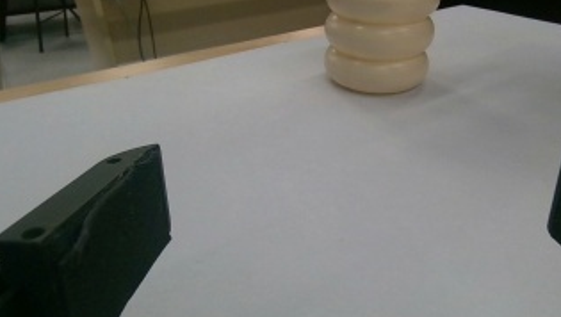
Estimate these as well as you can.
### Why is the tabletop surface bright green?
It isn't green; it's white.

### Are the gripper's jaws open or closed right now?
Open.

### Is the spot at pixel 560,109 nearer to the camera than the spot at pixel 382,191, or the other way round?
the spot at pixel 382,191

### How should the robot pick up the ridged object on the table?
Grip its sides gently, keeping it upright.

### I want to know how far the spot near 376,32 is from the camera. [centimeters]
about 32.7 centimetres

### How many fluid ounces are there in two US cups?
Two US cups hold 16 US fluid ounces.

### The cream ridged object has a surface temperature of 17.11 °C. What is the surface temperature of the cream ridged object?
17.11 °C

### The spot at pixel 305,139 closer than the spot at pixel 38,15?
yes

